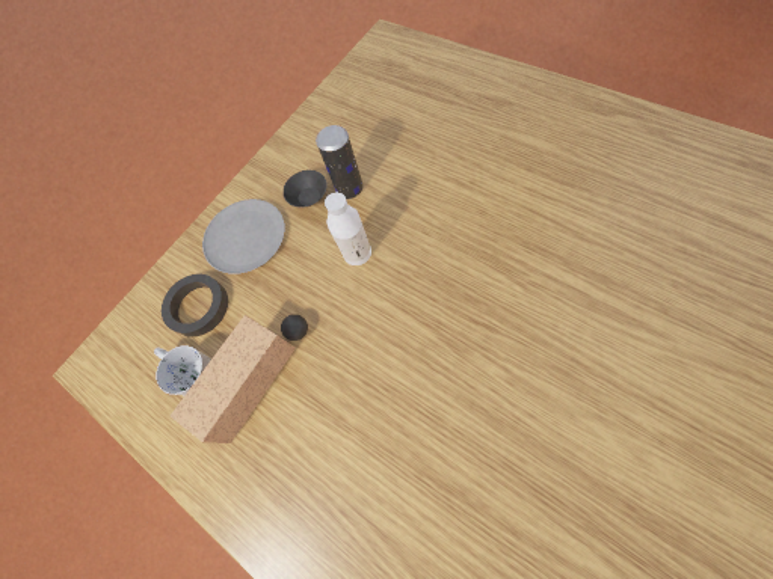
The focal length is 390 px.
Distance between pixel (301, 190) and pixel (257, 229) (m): 0.112 metres
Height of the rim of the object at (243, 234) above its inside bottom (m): 0.010 metres
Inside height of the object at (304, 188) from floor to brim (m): 0.026 metres
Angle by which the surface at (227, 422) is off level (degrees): 90 deg
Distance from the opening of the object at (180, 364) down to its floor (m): 0.058 metres
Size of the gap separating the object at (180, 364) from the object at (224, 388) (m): 0.009 metres
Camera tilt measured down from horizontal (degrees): 66 deg
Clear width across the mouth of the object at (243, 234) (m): 0.154 metres
